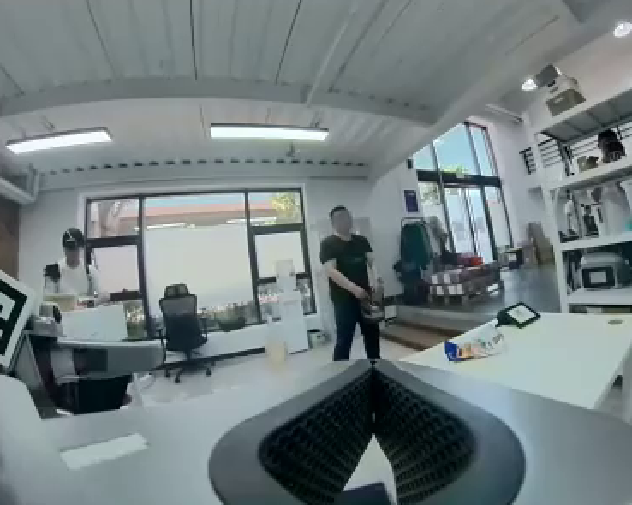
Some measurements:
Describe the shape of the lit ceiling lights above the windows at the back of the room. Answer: They are long, narrow rectangles.
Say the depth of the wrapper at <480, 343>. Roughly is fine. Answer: 2 feet
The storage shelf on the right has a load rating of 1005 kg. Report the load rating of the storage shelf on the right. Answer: The storage shelf on the right has a load rating of 1005 kg.
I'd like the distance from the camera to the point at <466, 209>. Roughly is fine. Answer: 18 feet
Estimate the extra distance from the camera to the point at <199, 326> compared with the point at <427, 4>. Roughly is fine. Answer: 7 feet
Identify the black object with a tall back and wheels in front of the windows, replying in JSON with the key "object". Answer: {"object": "office chair"}
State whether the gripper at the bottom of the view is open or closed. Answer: The gripper is closed, with its two fingers meeting at the tips.
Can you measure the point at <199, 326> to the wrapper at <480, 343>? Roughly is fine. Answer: 12 feet
